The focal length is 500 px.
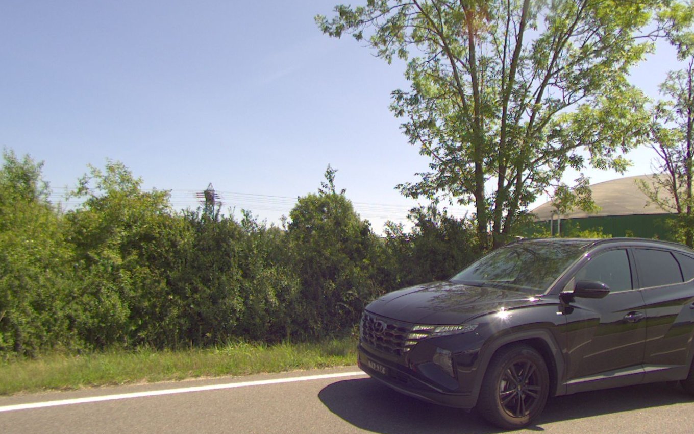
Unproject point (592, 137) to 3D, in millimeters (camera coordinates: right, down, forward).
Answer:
(5793, -1783, 11994)

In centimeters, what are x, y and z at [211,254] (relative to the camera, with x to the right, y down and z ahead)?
(-226, 59, 831)

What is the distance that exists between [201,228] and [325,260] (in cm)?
225

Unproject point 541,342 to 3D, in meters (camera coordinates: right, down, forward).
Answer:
(1.68, 1.05, 4.28)

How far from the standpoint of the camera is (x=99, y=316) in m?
7.12

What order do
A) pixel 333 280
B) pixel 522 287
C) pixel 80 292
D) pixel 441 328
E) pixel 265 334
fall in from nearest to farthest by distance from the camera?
pixel 441 328, pixel 522 287, pixel 80 292, pixel 265 334, pixel 333 280

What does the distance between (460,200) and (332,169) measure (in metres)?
4.02

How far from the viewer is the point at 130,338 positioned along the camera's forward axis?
730cm

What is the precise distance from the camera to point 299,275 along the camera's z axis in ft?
29.3

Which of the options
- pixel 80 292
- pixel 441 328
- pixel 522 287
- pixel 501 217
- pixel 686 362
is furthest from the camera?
pixel 501 217

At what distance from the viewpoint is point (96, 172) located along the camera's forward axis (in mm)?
8372

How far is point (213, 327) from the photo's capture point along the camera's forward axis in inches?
298

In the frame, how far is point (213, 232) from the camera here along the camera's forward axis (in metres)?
8.59

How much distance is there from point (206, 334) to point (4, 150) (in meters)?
8.18

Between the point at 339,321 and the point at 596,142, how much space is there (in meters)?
7.23

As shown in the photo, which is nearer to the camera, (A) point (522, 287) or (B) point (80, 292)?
(A) point (522, 287)

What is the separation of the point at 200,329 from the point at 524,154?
6735 mm

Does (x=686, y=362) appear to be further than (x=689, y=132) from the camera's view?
No

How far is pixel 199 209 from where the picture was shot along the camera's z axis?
867 centimetres

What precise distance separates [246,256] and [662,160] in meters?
11.6

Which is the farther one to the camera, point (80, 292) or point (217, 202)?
point (217, 202)

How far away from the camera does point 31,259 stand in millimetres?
7220

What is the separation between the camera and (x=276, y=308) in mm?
8100
